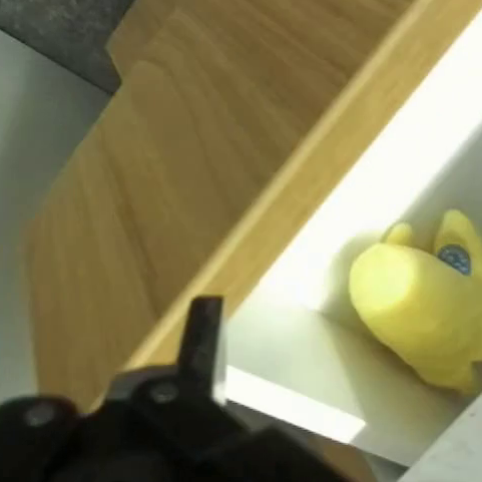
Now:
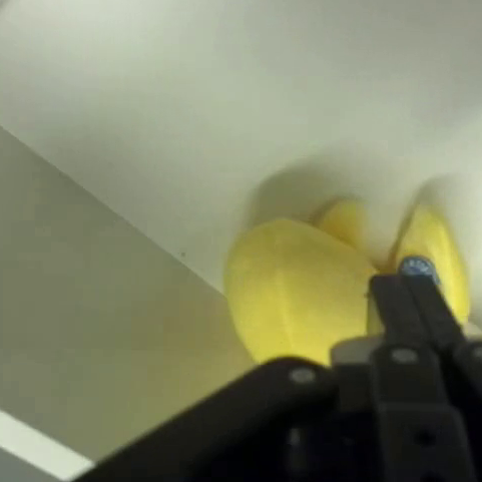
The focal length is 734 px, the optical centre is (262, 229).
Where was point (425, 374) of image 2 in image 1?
on the gripper
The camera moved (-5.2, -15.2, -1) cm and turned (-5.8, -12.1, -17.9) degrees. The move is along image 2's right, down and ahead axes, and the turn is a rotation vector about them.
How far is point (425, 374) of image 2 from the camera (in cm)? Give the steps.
Match in image 1: it moves with the camera, so can't triangulate
Estimated depth ≈ 12.1 cm
